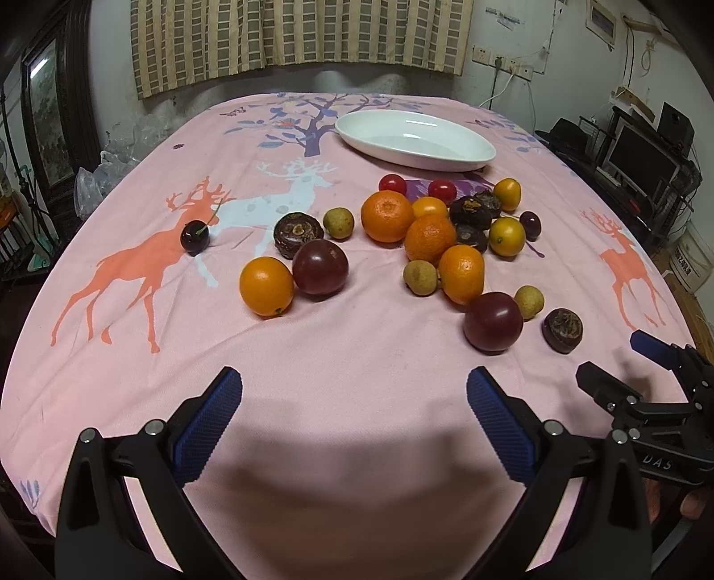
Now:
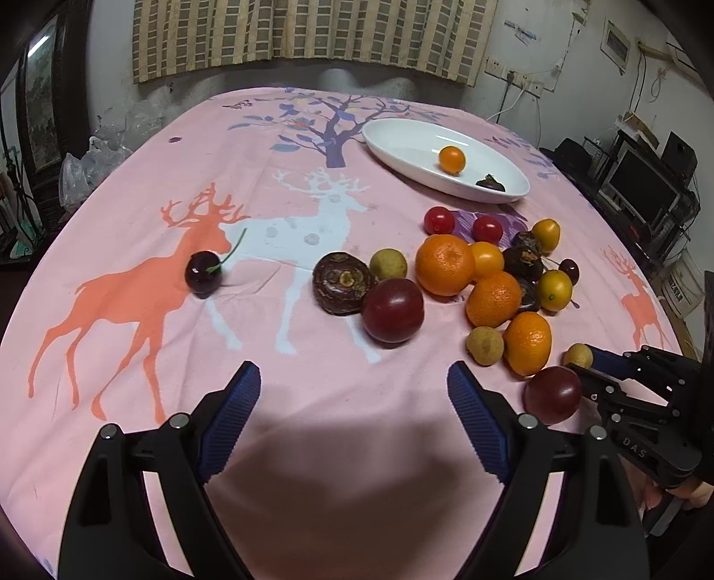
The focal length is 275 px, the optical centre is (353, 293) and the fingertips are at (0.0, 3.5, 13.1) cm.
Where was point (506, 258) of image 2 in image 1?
[451, 208]
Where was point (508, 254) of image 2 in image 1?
[454, 205]
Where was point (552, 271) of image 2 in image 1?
[502, 218]
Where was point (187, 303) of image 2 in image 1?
[182, 259]
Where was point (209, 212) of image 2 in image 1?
[203, 197]
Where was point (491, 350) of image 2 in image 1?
[421, 277]
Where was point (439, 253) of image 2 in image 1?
[376, 204]
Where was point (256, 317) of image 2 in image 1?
[231, 264]
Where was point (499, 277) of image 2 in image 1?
[428, 218]
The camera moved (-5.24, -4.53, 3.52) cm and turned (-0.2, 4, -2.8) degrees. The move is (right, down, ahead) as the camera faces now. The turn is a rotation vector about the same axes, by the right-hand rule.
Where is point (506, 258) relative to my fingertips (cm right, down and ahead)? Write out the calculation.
Same point in image 1: (451, 208)
Lens distortion: too large to triangulate
Depth: about 21.0 cm
Right of the camera: about 13.3 cm
Down from the camera: about -3.1 cm
Offset = (right, down, depth) - fingertips = (13.3, -3.1, 21.0) - (0.0, 3.5, 13.1) = (13.3, -6.6, 7.9) cm
If I closed now, would that point be between the fingertips? no
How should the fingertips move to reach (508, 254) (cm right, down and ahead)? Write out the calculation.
Same point in image 1: (454, 205)
Lens distortion: too large to triangulate
Depth: about 20.9 cm
Right of the camera: about 13.4 cm
Down from the camera: about -3.4 cm
Offset = (right, down, depth) - fingertips = (13.4, -3.4, 20.9) - (0.0, 3.5, 13.1) = (13.4, -6.9, 7.8) cm
If I closed now, would that point be between the fingertips? no
